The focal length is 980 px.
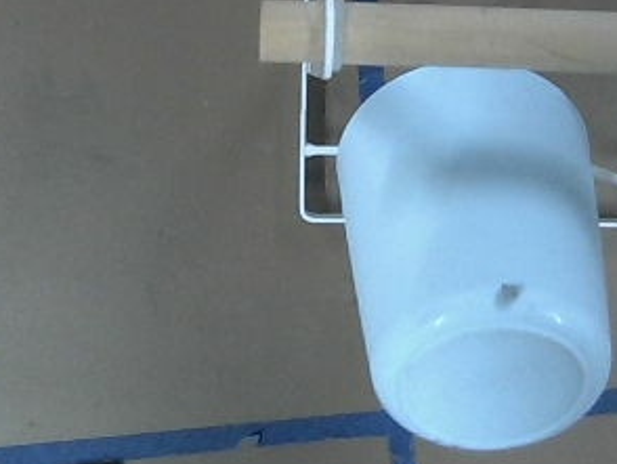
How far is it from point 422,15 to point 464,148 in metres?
0.056

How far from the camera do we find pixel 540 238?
22.8cm

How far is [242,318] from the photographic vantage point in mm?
384

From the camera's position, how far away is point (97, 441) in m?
0.391

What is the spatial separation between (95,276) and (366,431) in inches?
4.77

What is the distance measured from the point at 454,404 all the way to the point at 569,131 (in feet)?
0.257

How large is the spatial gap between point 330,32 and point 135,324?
21.8 centimetres

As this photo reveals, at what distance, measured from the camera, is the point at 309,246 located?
1.246ft

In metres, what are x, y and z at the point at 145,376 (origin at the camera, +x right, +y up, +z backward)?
(-0.062, -0.055, -0.387)

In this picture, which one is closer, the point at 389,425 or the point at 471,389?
the point at 471,389

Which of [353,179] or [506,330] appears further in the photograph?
[353,179]

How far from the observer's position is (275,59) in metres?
0.194

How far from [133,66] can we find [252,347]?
0.117 m

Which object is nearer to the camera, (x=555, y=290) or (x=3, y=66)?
(x=555, y=290)

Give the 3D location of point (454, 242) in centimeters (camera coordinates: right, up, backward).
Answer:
(3.4, -0.2, -22.9)

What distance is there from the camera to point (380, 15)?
0.194 m

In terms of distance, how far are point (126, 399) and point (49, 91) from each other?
0.122 meters

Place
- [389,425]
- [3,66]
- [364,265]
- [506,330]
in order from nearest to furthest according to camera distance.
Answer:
[506,330], [364,265], [3,66], [389,425]

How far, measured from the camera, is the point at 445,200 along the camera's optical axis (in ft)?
0.772

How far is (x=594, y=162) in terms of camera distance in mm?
376

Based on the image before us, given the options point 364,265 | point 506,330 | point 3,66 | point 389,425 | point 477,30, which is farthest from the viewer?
point 389,425

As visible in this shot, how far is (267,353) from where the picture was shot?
0.386m

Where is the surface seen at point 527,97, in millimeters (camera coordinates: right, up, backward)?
(58, 35, -252)
